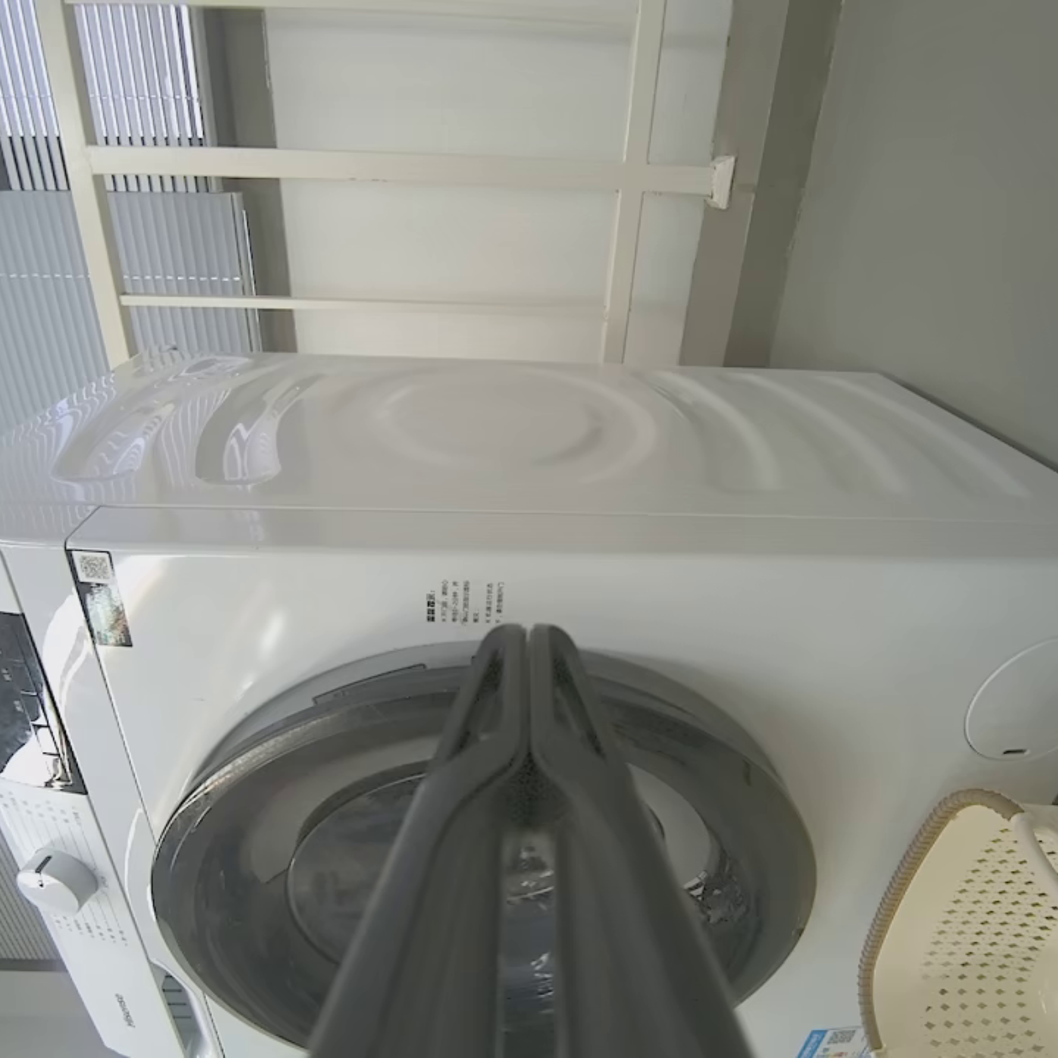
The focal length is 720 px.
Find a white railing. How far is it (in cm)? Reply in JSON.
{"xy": [91, 159], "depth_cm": 89.2}
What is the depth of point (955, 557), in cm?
40.9
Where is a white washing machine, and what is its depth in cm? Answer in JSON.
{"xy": [209, 570], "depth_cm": 39.5}
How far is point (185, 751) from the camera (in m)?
0.46
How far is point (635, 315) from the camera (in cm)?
118.7
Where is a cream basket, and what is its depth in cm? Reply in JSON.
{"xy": [1052, 960], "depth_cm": 52.5}
